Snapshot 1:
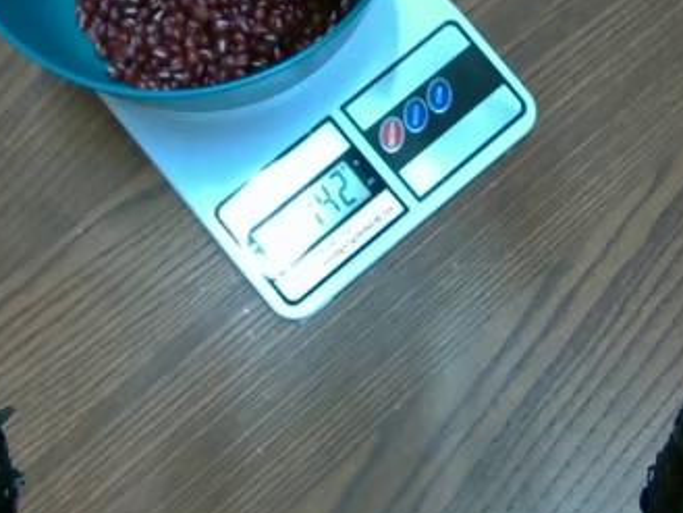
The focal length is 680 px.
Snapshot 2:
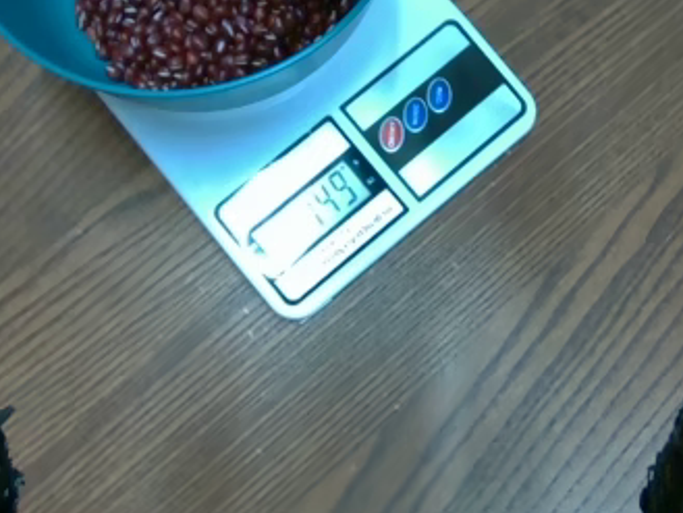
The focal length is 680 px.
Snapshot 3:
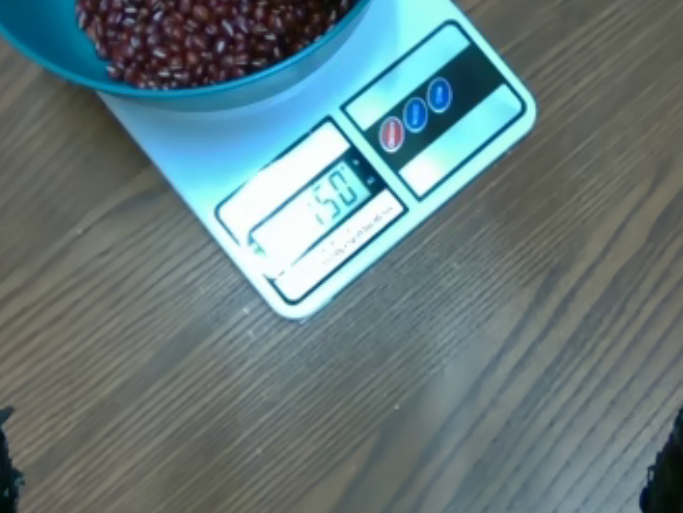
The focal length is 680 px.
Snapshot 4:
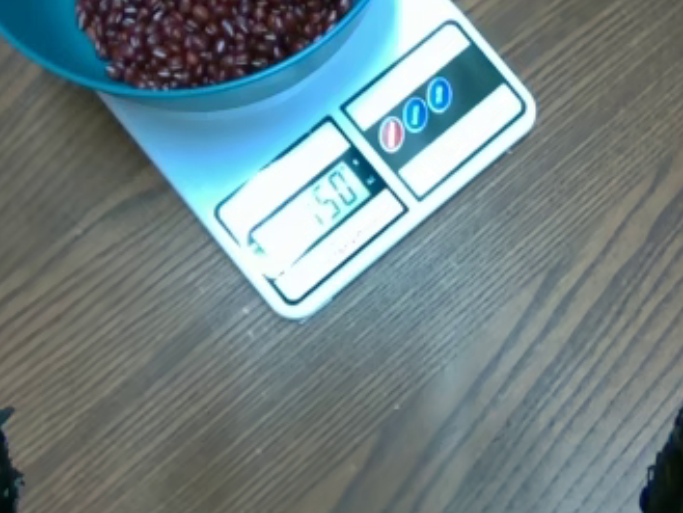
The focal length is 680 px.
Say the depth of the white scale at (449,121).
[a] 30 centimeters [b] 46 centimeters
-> a
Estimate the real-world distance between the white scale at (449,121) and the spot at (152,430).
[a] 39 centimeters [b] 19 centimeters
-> b
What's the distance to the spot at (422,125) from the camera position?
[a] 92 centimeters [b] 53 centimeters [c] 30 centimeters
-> c
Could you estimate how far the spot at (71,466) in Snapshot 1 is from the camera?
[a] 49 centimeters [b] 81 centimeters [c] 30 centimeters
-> c
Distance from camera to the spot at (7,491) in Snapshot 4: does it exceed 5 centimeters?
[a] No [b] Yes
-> b
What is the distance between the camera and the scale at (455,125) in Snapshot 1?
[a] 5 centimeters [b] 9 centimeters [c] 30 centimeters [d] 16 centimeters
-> c
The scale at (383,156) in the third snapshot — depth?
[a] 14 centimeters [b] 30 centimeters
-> b
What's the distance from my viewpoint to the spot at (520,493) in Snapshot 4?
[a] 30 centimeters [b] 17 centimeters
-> a
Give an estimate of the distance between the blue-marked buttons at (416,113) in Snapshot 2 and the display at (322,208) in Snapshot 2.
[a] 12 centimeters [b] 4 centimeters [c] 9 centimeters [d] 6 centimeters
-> d
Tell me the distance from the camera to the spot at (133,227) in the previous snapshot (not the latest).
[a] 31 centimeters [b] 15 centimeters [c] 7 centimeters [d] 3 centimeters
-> a
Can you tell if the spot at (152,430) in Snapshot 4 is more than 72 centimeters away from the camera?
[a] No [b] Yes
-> a
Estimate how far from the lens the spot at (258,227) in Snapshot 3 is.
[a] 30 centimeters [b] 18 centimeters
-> a
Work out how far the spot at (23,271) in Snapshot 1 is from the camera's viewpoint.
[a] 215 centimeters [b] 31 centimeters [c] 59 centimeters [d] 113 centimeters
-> b
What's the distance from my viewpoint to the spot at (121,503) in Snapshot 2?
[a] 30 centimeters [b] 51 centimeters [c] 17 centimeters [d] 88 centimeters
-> a
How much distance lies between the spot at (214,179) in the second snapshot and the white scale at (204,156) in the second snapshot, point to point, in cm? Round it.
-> 1 centimeter.
